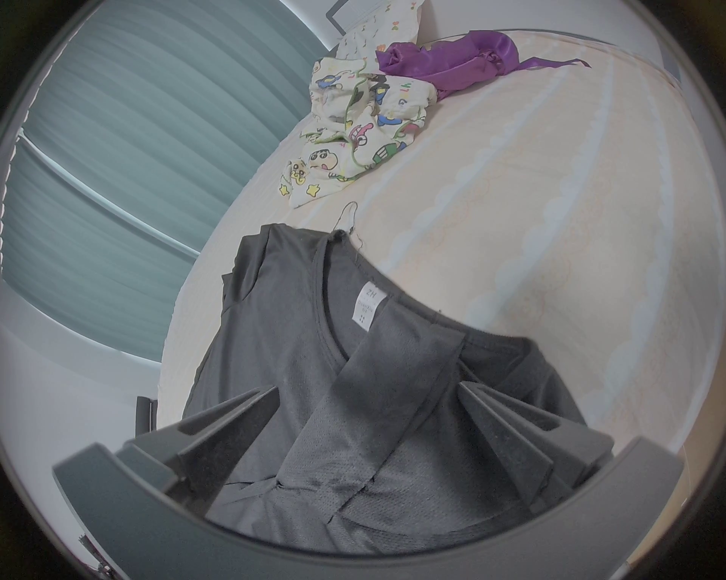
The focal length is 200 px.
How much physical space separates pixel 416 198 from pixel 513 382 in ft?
0.496

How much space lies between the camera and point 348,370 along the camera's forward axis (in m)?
0.115

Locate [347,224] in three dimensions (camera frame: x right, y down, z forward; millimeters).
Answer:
(-16, -68, 196)

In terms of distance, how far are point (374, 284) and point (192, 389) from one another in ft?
1.350

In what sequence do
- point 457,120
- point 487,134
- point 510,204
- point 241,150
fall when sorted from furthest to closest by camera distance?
1. point 241,150
2. point 457,120
3. point 487,134
4. point 510,204

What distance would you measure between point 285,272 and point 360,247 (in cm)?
10.0

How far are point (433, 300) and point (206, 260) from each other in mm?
930

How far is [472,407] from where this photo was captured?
73 millimetres

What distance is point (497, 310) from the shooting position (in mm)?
94

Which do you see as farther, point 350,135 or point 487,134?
point 350,135

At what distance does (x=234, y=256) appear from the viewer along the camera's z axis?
404 millimetres

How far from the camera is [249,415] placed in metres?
0.063

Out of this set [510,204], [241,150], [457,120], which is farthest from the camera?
[241,150]

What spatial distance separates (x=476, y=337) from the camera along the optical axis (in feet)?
0.307

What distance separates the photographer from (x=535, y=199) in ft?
0.323

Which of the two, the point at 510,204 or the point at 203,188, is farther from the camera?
the point at 203,188

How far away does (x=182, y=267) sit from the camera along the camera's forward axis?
1.237 m

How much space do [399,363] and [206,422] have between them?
9.2 centimetres

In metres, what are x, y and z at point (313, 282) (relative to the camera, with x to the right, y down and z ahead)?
(-0.045, -0.008, 0.176)

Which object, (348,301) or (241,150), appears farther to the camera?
(241,150)

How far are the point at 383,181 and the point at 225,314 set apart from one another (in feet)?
0.957

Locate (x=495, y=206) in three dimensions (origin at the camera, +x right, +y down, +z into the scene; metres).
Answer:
(0.093, -0.059, 0.114)

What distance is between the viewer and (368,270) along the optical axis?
5.95 inches
